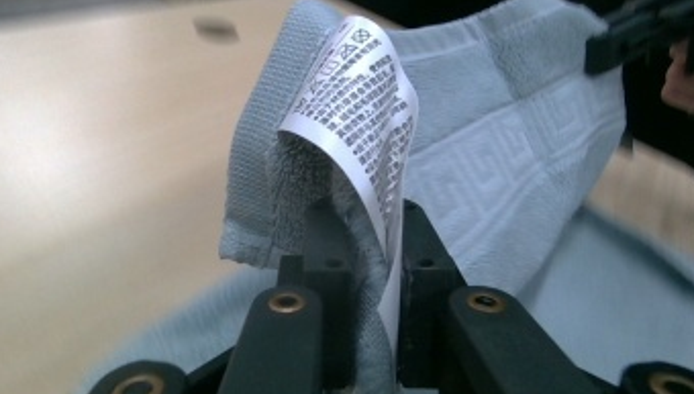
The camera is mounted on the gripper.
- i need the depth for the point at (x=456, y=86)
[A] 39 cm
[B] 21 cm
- [B]
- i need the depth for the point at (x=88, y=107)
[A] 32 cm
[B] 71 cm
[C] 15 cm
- [A]
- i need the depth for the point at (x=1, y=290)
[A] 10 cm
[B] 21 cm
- [B]
